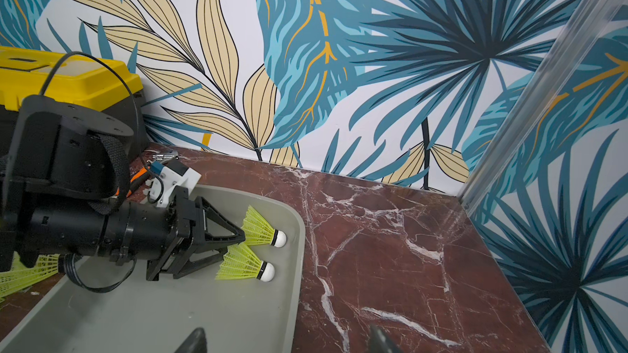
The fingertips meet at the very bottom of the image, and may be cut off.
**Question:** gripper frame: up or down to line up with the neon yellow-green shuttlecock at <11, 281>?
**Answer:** The gripper should go down.

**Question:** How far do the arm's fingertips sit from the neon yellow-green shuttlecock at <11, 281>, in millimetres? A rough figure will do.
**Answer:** It measures 395 mm.

